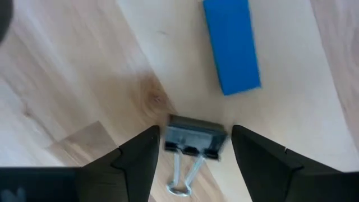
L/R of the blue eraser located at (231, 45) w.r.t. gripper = Right
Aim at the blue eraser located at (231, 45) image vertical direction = Up
